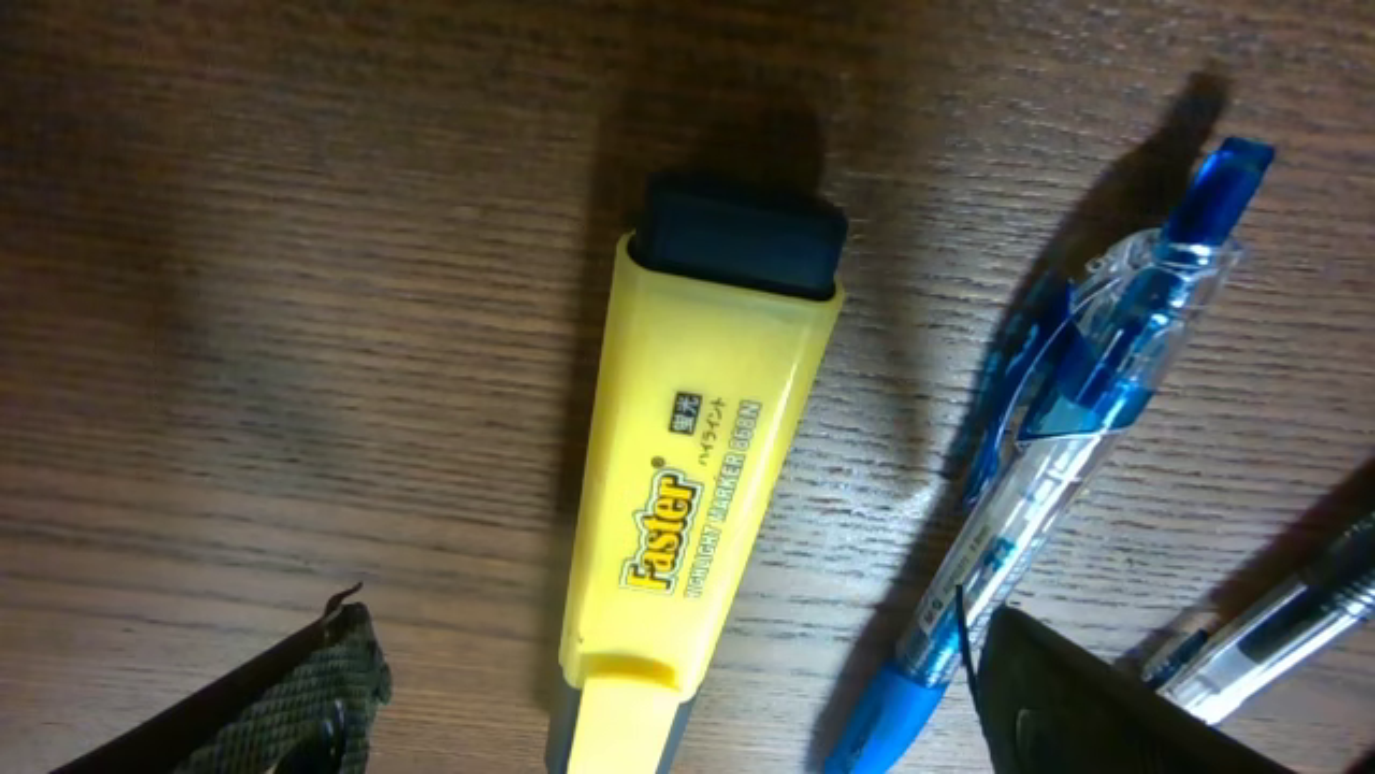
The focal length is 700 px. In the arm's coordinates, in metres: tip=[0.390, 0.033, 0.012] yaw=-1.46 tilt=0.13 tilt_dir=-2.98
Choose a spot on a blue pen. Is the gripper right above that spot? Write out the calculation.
Blue pen: at (1090, 364)
Going straight down, the gripper lands at: (679, 598)
Gap right in the picture ~ 0.050 m
Gap up in the picture ~ 0.037 m
Picture right, in the arm's axes = (cos(yaw), sin(yaw)) = (cos(-1.46), sin(-1.46)) = (0.111, -0.994)
Picture up, in the arm's axes = (-sin(yaw), cos(yaw)) = (0.994, 0.111)
Move = gap right * picture right + gap up * picture up = 0.050 * (0.111, -0.994) + 0.037 * (0.994, 0.111) = (0.042, -0.046) m
New position = tip + move = (0.390, 0.033) + (0.042, -0.046) = (0.432, -0.013) m
Length of the move = sqrt(0.042**2 + (-0.046)**2) = 0.062 m
Lined up (within 0.02 m)? 0.062 >= 0.02, so no
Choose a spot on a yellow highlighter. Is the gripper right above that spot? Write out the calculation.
Yellow highlighter: at (727, 293)
Going straight down, the gripper lands at: (679, 598)
Gap right in the picture ~ 0.004 m
Gap up in the picture ~ 0.049 m
Picture right, in the arm's axes = (cos(yaw), sin(yaw)) = (cos(-1.46), sin(-1.46)) = (0.111, -0.994)
Picture up, in the arm's axes = (-sin(yaw), cos(yaw)) = (0.994, 0.111)
Move = gap right * picture right + gap up * picture up = 0.004 * (0.111, -0.994) + 0.049 * (0.994, 0.111) = (0.049, 0.001) m
New position = tip + move = (0.390, 0.033) + (0.049, 0.001) = (0.439, 0.034) m
Length of the move = sqrt(0.049**2 + 0.001**2) = 0.049 m
Lined up (within 0.02 m)? 0.049 >= 0.02, so no
